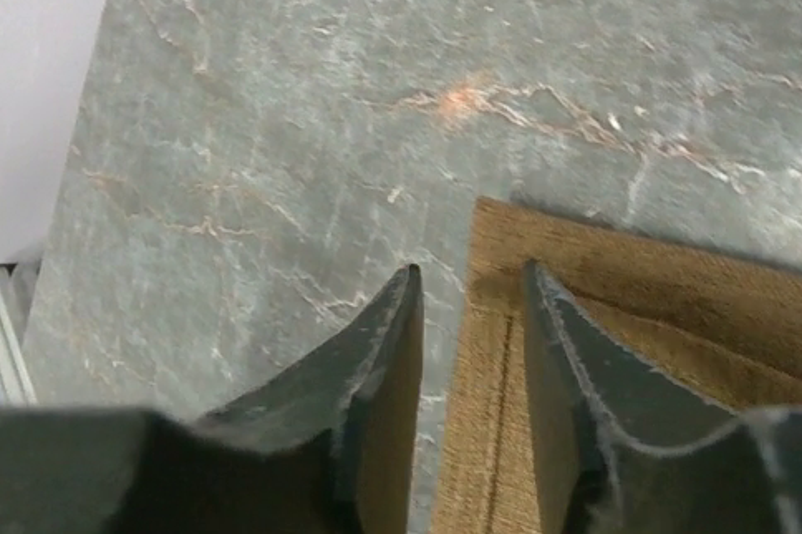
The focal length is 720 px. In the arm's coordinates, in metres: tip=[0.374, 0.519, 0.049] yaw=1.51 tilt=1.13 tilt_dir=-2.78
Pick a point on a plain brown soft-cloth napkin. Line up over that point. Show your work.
Plain brown soft-cloth napkin: at (764, 335)
Going straight down, the gripper lands at: (566, 279)
Offset right in the picture ≈ 0.050 m
Offset up in the picture ≈ -0.010 m
Picture right, in the arm's axes = (cos(yaw), sin(yaw)) = (cos(1.51), sin(1.51)) = (0.061, 0.998)
Picture up, in the arm's axes = (-sin(yaw), cos(yaw)) = (-0.998, 0.061)
Move = offset right × picture right + offset up × picture up = 0.050 × (0.061, 0.998) + (-0.010) × (-0.998, 0.061) = (0.013, 0.049) m
New position = tip + move = (0.374, 0.519) + (0.013, 0.049) = (0.387, 0.568) m
Distance to move = √(0.013² + 0.049²) = 0.051 m
Lined up already (within 0.02 m)? 0.051 ≥ 0.02, so no
